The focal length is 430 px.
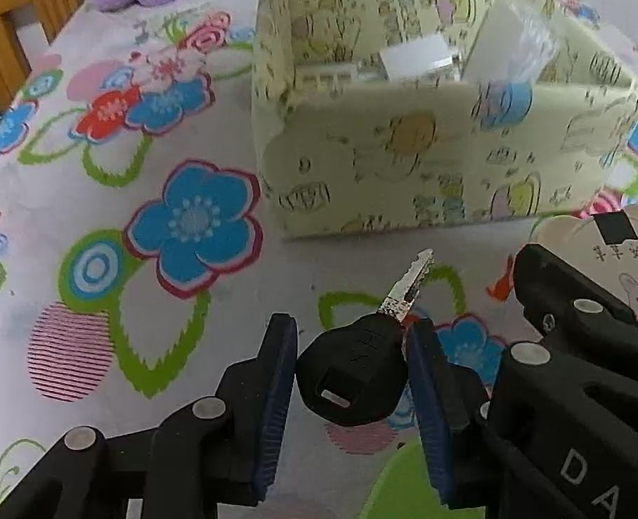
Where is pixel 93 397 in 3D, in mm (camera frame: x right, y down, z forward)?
(-114, 72, 191)

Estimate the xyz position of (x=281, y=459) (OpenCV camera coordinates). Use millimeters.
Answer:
(-18, 89, 178)

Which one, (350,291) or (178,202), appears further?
(178,202)

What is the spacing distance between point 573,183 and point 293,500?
0.218 meters

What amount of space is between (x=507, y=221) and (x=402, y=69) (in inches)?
4.67

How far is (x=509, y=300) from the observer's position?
0.706ft

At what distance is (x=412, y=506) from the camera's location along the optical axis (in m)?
0.157

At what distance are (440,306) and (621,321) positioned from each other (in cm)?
13.7

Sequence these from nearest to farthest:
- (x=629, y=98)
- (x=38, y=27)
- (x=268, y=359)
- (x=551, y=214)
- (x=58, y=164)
1. (x=268, y=359)
2. (x=629, y=98)
3. (x=551, y=214)
4. (x=58, y=164)
5. (x=38, y=27)

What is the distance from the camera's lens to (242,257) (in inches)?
9.23

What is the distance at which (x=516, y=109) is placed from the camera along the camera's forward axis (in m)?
0.161

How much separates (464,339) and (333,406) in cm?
11.4

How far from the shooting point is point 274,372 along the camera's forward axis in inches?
3.57

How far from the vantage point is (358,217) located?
0.722 feet

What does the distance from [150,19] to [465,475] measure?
19.57 inches

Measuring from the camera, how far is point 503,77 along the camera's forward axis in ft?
0.793

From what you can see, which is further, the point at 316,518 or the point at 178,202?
the point at 178,202

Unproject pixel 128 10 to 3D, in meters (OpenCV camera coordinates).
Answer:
(-0.237, -0.291, 0.421)

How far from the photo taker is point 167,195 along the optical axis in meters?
0.260

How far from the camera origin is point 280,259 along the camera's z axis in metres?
0.232

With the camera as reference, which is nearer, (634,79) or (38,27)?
(634,79)

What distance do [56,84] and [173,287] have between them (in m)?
0.279

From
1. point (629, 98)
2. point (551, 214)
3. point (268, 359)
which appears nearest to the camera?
point (268, 359)
